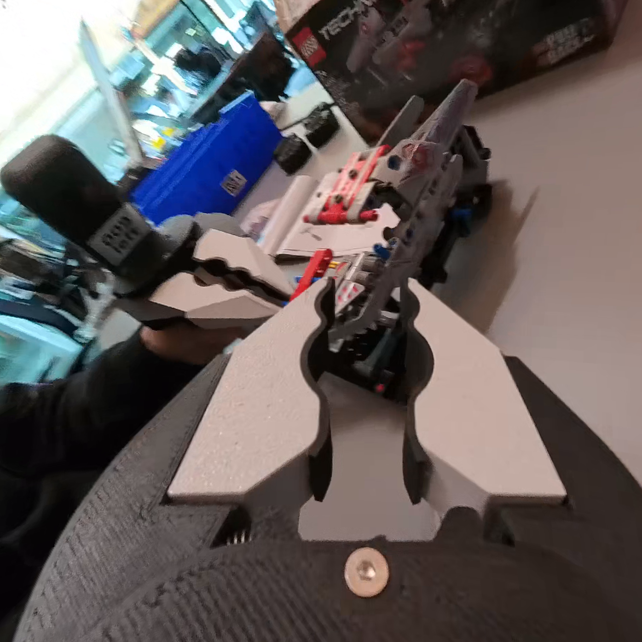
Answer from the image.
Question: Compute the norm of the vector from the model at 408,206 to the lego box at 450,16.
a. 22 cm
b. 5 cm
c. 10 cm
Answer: a. 22 cm

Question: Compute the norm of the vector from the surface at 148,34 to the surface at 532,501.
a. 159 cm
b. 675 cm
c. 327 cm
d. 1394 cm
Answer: b. 675 cm

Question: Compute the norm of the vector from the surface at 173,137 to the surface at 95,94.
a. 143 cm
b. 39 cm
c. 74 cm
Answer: a. 143 cm

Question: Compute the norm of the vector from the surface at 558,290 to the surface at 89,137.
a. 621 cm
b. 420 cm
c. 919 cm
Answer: a. 621 cm

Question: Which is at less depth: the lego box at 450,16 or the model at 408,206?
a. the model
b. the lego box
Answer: a. the model

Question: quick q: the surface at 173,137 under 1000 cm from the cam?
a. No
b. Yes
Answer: b. Yes

